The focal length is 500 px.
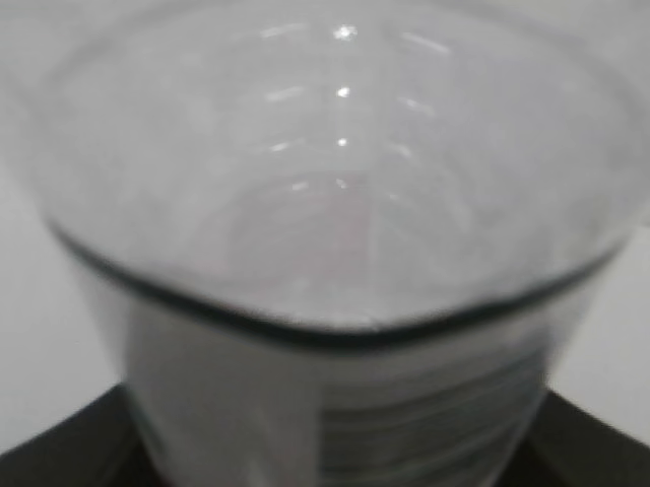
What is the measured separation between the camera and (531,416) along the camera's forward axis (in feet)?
0.251

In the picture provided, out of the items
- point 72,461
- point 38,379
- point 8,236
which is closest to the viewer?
point 72,461

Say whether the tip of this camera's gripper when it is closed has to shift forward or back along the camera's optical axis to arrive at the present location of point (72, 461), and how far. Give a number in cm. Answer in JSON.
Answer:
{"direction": "back", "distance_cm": 5.8}

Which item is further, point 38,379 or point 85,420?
point 38,379

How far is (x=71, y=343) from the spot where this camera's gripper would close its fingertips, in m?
0.167

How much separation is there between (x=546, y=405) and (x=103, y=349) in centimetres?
20.9

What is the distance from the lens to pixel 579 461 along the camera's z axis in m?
0.063

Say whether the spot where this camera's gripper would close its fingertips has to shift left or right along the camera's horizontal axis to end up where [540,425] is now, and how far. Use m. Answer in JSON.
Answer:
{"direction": "right", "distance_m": 0.032}

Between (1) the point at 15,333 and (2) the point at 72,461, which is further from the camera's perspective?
(1) the point at 15,333

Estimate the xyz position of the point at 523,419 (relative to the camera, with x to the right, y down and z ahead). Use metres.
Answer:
(0.030, 0.029, 0.076)

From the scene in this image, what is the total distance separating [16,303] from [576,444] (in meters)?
0.263

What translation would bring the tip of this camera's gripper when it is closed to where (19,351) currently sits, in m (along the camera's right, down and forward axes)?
(-0.141, 0.033, 0.111)

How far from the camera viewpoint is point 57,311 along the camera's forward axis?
0.812ft

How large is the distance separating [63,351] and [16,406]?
0.028 meters

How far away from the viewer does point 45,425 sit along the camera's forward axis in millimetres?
208

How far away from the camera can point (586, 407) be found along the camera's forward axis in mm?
216

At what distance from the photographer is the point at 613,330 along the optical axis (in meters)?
0.244

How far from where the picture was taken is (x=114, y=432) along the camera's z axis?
0.232 feet

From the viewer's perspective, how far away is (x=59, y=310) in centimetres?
24.8

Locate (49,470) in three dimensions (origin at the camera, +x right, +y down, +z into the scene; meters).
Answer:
(-0.034, 0.030, 0.061)

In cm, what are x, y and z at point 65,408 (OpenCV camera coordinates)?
(-11.1, 7.8, 21.3)

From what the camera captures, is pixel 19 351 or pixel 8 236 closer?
pixel 19 351

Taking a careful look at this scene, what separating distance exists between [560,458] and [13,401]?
228mm

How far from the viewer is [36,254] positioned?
0.274 metres

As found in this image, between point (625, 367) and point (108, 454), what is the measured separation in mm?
235

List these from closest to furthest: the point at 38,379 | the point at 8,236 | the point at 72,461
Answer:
the point at 72,461
the point at 38,379
the point at 8,236

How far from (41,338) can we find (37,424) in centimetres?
4.4
